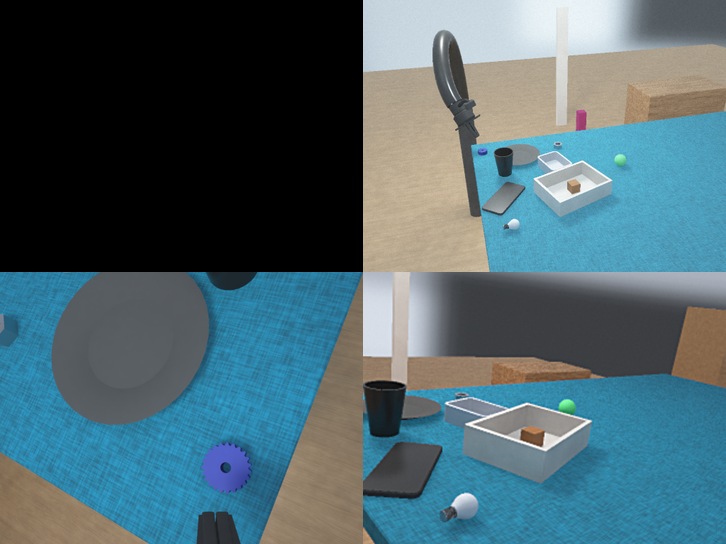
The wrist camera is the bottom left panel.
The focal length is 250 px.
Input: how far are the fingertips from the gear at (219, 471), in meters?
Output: It measures 0.055 meters.
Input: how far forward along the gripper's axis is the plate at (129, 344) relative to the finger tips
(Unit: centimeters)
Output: The plate at (129, 344): 15.4 centimeters.
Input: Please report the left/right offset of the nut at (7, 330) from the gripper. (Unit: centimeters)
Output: Close to 21.9 centimeters left.
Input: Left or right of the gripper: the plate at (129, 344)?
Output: Left, that's it.
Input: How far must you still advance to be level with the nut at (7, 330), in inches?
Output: 7.9 inches.
